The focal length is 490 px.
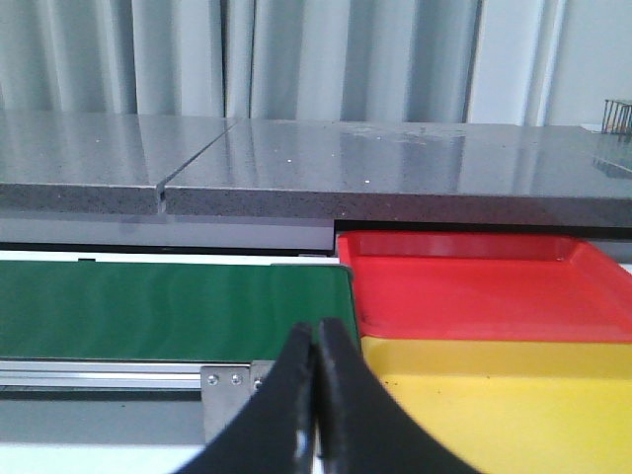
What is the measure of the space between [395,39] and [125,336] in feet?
3.427

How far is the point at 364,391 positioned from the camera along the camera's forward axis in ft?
0.266

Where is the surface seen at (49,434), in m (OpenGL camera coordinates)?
(-0.191, -0.152, -0.355)

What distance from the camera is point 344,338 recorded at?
0.102 m

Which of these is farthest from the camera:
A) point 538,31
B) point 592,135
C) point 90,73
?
point 90,73

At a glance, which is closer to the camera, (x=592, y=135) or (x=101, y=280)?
(x=101, y=280)

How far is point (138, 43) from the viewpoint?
3.931ft

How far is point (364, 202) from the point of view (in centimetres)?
61.6

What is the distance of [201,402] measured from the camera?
352 mm

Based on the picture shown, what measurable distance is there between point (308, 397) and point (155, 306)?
33.8 centimetres

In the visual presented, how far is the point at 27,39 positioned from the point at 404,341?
1311mm

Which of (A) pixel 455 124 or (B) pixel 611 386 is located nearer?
(B) pixel 611 386

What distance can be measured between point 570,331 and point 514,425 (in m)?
0.166

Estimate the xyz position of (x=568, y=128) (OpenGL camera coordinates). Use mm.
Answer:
(590, 223, -1133)

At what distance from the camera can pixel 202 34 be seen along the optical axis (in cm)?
118.3

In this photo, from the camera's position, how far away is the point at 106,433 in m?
0.357

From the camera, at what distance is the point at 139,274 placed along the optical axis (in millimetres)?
445

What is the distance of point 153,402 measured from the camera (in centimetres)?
37.3

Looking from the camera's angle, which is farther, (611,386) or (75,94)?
(75,94)

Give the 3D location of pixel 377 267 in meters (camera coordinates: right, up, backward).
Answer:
(0.083, -0.053, -0.622)

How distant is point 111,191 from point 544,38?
1.015 m

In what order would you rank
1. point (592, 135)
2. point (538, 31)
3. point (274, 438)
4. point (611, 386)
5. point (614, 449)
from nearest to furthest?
point (274, 438) → point (614, 449) → point (611, 386) → point (592, 135) → point (538, 31)

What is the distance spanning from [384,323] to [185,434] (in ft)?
0.733
